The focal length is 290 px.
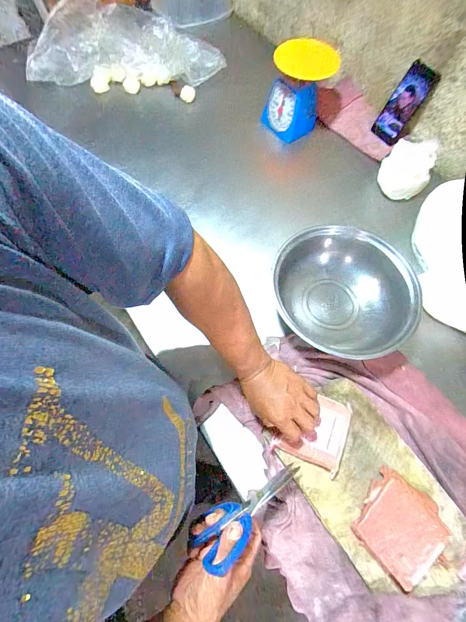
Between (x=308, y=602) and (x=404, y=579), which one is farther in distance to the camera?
(x=308, y=602)

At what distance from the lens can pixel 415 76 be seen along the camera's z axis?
69.0 centimetres

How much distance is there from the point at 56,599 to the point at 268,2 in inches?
56.21

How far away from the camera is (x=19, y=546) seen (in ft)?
0.512

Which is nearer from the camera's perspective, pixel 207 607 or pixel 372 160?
pixel 207 607

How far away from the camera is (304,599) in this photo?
44.7 cm

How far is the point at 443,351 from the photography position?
0.580 meters

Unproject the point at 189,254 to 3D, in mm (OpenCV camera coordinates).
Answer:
(-44, -58, 295)

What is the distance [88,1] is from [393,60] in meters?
0.853

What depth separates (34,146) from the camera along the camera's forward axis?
0.167 m

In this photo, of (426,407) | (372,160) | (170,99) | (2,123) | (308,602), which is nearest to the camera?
(2,123)

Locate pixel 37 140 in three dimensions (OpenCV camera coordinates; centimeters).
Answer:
(-11.4, -10.0, 17.0)

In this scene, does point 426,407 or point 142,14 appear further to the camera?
point 142,14

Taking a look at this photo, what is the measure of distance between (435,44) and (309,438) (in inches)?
34.69

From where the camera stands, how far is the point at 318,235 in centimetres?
60.5

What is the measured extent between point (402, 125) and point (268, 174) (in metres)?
0.367

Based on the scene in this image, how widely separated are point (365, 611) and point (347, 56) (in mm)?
1220

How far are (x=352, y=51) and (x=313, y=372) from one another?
0.880 meters

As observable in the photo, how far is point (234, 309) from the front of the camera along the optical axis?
36.0cm

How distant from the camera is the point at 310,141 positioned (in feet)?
2.726

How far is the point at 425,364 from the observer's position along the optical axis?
573 mm

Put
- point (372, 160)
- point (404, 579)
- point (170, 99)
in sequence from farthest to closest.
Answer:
point (170, 99) → point (372, 160) → point (404, 579)

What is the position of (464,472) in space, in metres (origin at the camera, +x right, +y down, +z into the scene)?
(0.398, 0.278, 0.499)
